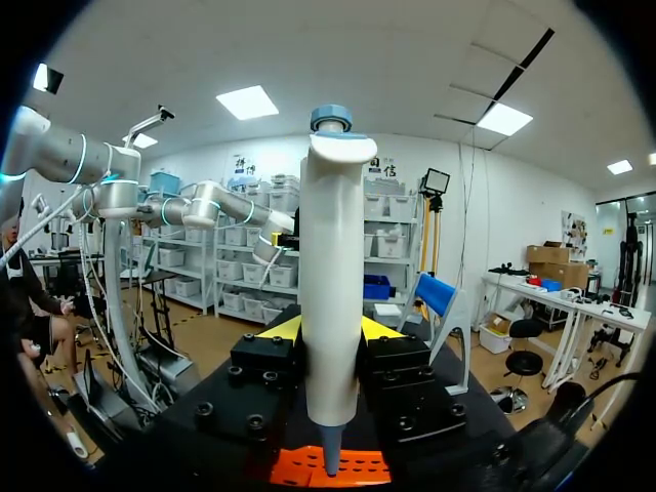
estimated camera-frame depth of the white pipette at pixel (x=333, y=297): 0.081m
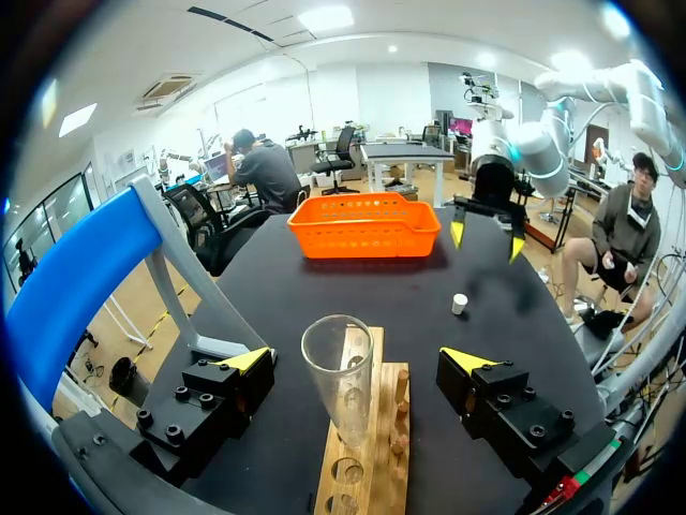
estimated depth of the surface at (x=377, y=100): 3.904m
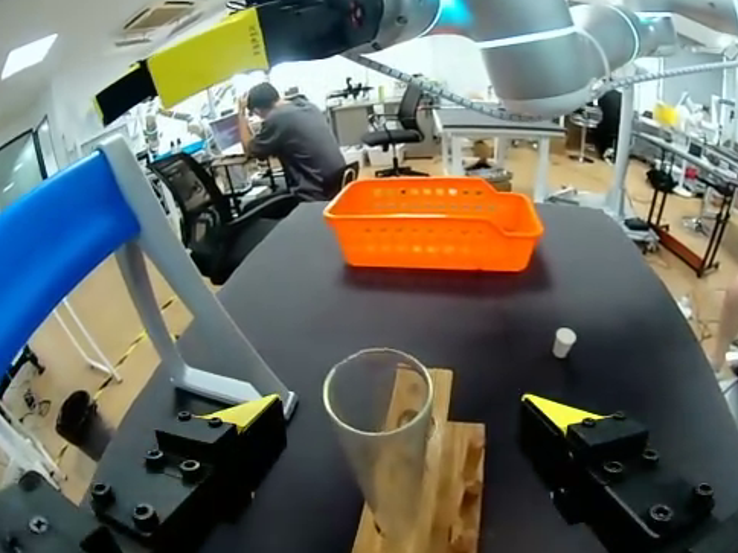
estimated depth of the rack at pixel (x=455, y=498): 0.187m
